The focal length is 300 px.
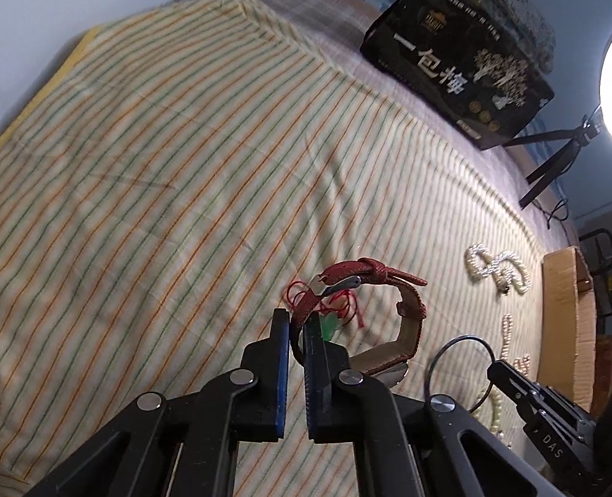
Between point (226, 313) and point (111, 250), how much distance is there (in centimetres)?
7.1

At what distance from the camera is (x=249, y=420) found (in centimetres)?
6.2

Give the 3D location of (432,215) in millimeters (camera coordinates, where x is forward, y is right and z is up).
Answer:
(254, 116, 30)

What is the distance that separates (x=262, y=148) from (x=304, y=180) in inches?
1.38

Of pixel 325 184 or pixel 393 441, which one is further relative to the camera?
pixel 325 184

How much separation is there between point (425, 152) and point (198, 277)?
0.25 meters

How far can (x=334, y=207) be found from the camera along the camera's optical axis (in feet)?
0.66

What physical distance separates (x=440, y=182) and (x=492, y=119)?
162mm

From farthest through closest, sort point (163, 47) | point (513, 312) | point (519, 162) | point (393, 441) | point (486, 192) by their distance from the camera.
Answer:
point (519, 162)
point (486, 192)
point (513, 312)
point (163, 47)
point (393, 441)

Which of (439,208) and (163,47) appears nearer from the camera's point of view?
(163,47)

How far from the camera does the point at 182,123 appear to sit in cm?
16.7

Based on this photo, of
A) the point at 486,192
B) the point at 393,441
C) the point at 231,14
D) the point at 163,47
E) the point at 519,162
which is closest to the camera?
the point at 393,441

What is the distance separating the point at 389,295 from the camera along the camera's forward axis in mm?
203

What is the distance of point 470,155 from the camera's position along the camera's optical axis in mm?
338

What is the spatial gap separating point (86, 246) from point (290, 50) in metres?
0.24

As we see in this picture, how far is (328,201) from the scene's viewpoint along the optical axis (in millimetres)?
200

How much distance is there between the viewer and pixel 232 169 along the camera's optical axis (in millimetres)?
176

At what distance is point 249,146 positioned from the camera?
18.5 centimetres

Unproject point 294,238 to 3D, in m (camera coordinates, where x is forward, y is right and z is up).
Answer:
(0.182, -0.007, 0.006)

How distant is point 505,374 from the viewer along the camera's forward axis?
187 mm

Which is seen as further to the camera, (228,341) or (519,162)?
(519,162)

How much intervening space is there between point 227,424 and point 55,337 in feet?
0.40

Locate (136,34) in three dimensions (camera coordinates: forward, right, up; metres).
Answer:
(0.161, -0.134, 0.171)
